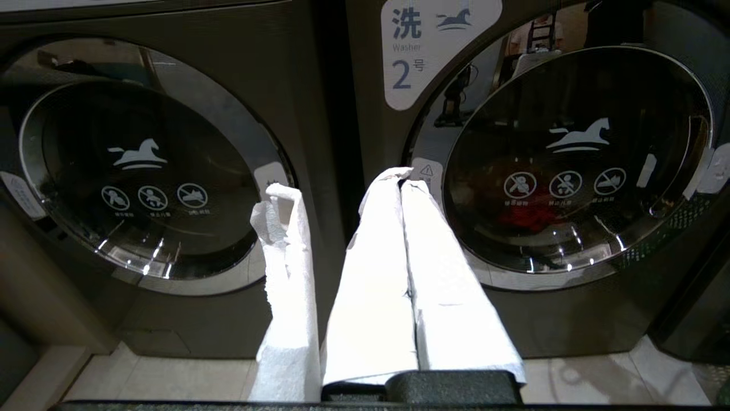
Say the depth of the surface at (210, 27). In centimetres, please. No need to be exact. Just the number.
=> 51
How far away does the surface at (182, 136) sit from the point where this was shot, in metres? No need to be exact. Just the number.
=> 0.63
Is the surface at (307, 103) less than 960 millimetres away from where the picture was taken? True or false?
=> True
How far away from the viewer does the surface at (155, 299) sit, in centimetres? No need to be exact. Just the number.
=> 90
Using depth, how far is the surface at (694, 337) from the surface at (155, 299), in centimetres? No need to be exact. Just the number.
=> 129
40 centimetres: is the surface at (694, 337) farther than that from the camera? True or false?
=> True
